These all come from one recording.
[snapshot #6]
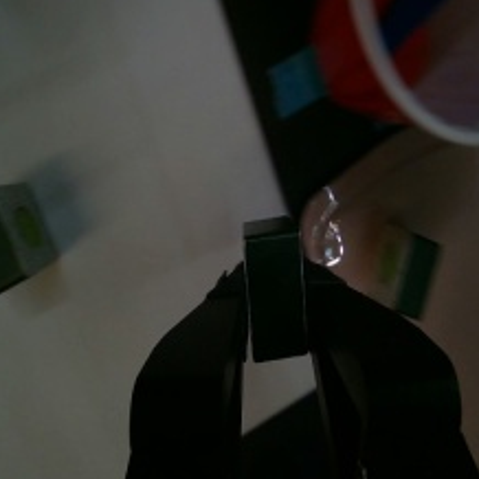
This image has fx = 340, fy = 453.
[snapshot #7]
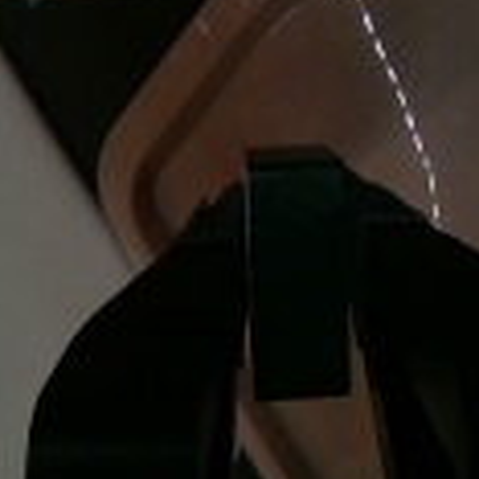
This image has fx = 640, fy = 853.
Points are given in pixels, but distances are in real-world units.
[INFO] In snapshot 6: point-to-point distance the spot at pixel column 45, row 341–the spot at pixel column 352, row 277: 20 cm.
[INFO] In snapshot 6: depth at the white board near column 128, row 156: 20 cm.
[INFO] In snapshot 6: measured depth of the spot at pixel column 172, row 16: 19 cm.
